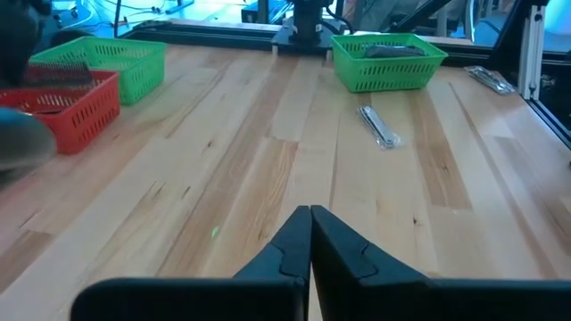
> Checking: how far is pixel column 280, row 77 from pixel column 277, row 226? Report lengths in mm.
around 314 millimeters
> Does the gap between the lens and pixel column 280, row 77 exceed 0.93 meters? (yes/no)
no
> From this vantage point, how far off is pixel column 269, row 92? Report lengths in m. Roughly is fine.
around 0.45 meters
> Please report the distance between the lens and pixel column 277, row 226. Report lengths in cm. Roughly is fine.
around 25 centimeters
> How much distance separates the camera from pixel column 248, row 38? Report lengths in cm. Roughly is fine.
around 60 centimeters
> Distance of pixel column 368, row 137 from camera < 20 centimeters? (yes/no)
no
